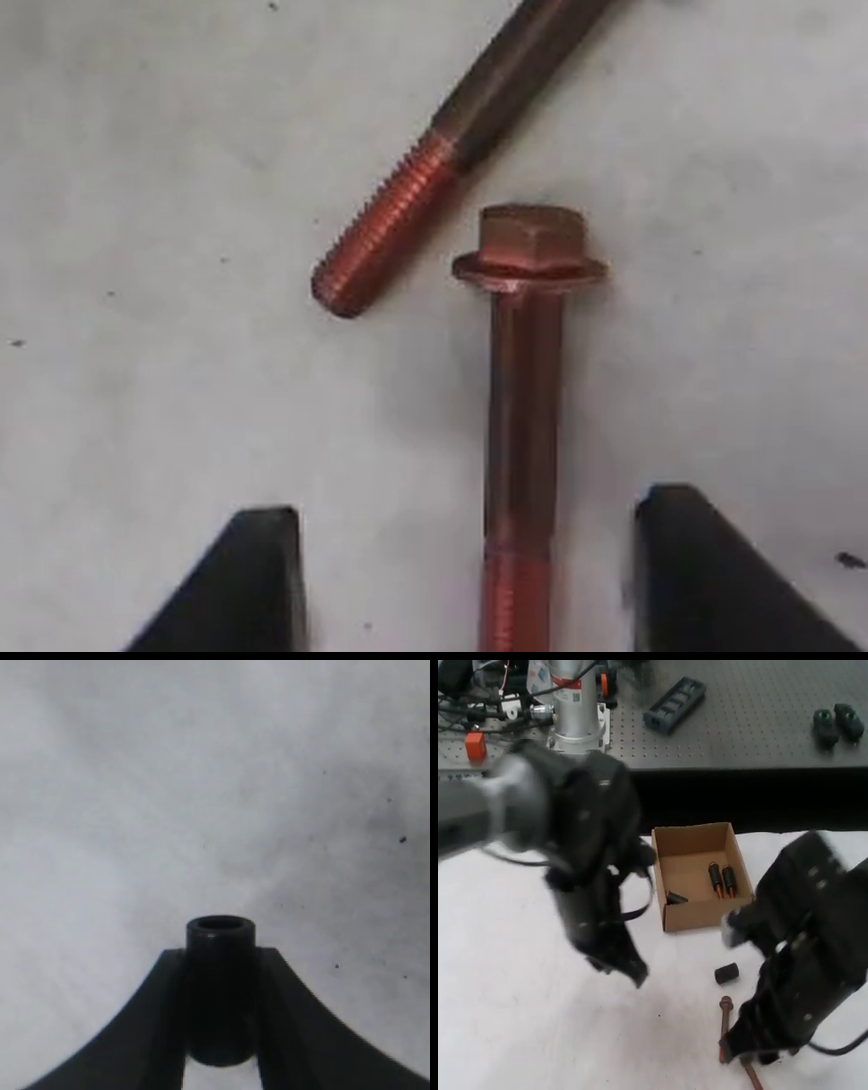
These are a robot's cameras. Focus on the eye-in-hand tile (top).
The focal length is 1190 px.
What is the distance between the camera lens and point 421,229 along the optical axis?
165 mm

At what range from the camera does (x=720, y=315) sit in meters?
0.167

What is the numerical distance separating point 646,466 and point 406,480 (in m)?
0.034

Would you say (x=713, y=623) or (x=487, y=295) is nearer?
(x=713, y=623)

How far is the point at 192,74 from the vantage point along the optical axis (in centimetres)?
17.3

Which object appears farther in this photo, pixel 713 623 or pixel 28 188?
pixel 28 188

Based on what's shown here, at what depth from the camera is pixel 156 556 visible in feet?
0.597

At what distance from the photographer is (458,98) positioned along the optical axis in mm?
160

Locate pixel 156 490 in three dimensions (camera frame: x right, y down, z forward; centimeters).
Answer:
(-4.1, 2.4, 18.1)

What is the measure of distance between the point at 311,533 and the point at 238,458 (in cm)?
1.5

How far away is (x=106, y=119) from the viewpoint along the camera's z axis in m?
0.176

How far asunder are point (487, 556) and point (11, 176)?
0.089m

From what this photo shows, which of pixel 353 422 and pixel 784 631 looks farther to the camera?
pixel 353 422

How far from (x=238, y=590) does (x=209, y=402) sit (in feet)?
0.294

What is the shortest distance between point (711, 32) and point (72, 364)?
105 mm

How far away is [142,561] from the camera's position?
18.2 centimetres

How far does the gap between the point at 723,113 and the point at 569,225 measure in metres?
0.028

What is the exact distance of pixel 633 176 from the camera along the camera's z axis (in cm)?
16.6

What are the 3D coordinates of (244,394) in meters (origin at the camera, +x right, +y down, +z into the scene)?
(-0.028, 0.010, 0.177)

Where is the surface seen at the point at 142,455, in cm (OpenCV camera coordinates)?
(-4.3, 1.9, 18.1)

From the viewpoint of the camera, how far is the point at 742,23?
162mm
